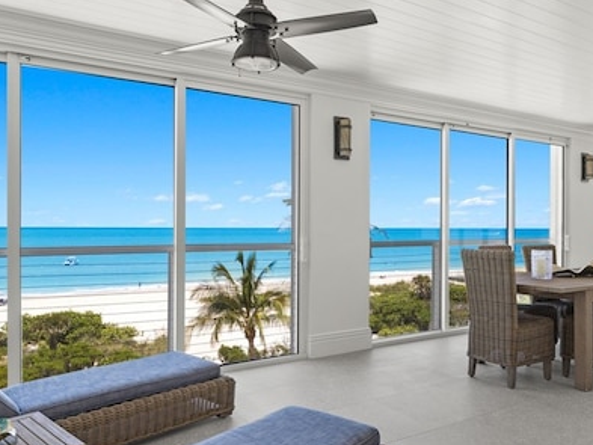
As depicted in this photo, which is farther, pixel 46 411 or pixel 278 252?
pixel 278 252

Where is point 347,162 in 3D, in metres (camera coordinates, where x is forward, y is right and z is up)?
(5.25, 0.51, 0.59)

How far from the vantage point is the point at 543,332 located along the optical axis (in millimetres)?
4154

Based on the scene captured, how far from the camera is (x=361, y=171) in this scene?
17.5 ft

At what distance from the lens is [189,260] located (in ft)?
15.0

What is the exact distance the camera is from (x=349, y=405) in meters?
3.67

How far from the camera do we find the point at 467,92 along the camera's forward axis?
556cm

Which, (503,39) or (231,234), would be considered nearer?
(503,39)

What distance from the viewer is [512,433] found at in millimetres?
3106

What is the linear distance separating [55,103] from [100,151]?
1.99 feet

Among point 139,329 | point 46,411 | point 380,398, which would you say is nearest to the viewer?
point 46,411

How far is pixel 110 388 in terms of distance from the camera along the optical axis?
298 centimetres

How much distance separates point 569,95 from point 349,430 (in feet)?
15.7

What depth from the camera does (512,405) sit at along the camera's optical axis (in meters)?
3.63

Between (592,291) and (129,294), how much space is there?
3.60m

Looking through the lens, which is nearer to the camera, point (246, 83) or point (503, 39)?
point (503, 39)

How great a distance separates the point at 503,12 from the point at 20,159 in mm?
3379

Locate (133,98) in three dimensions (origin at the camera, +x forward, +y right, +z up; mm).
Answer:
(5698, -1690, 1286)

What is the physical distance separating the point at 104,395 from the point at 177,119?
7.60 feet

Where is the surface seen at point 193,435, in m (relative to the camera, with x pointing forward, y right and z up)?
(3.17, -0.60, -1.25)

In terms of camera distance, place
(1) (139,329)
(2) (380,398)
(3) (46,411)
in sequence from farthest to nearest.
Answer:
1. (1) (139,329)
2. (2) (380,398)
3. (3) (46,411)

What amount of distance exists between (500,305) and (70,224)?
142 inches

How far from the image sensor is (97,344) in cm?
443
